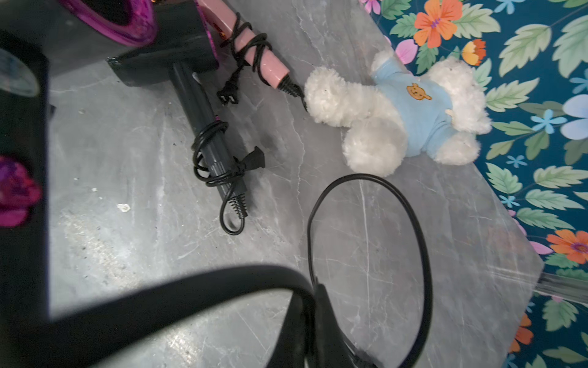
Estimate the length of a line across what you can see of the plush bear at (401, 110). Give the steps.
True size ≈ 26.3 cm
Opposite edges: (322, 122), (484, 98)
Size in the image = √((484 − 322)² + (122 − 98)²) = 164 px
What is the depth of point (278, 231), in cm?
30.3
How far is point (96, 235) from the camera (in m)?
0.241
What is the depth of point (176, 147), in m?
0.279
